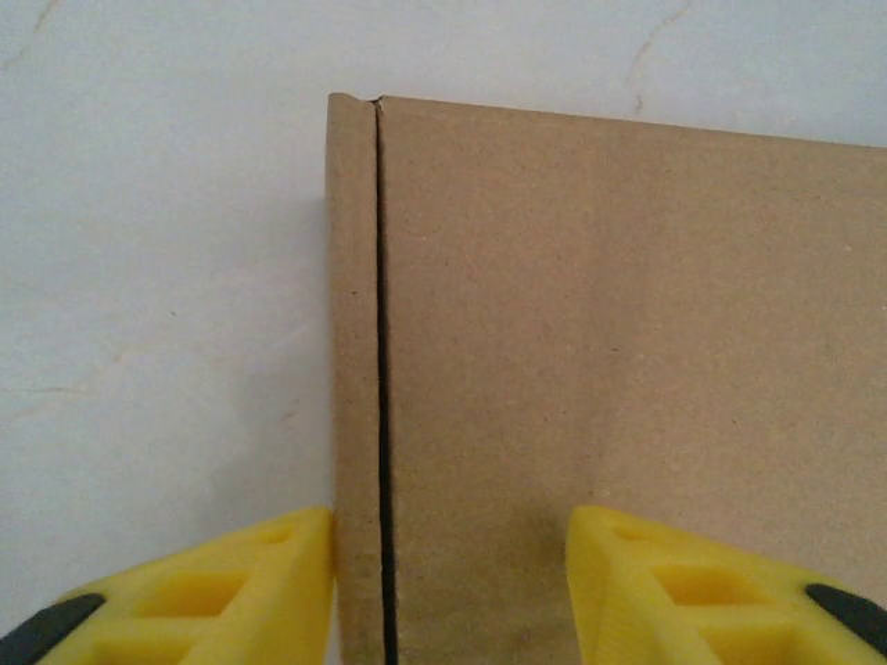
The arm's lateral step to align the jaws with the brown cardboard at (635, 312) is 3.9 cm to the right.
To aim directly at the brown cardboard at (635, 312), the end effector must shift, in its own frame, up.
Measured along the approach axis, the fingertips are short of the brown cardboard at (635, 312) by 3.9 cm.
